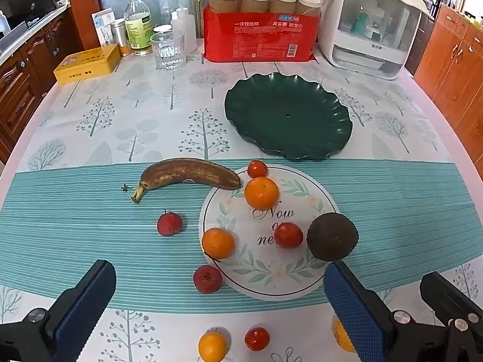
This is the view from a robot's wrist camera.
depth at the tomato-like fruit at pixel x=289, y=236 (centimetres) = 29.5
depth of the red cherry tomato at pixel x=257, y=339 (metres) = 0.233
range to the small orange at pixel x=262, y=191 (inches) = 12.6
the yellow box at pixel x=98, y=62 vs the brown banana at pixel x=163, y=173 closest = brown banana
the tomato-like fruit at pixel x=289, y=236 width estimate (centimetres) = 3.8
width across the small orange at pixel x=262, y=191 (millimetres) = 47
